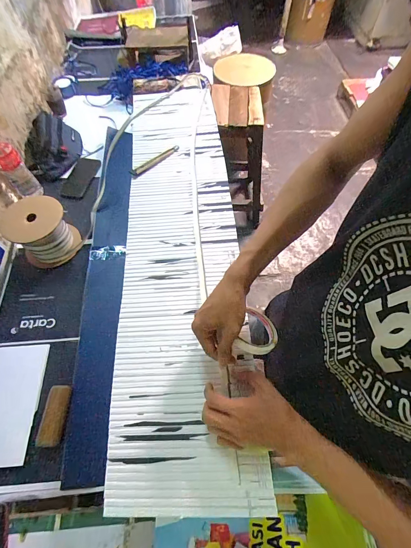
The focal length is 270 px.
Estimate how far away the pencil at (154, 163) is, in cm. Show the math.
Edges: (131, 175), (179, 147)
Real size parallel to the image plane ≈ 13.5 cm
Size in pixels = √((179 - 131)² + (175 - 147)²) = 56 px
Distance = focal length · real size / size in pixels = 270 · 13.5 / 56 = 65.1 cm
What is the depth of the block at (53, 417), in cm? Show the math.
Edges: (63, 385), (45, 448)
Real size parallel to the image plane ≈ 12.8 cm
Size in pixels = √((63 - 45)² + (448 - 385)²) = 66 px
Distance = focal length · real size / size in pixels = 270 · 12.8 / 66 = 52.4 cm
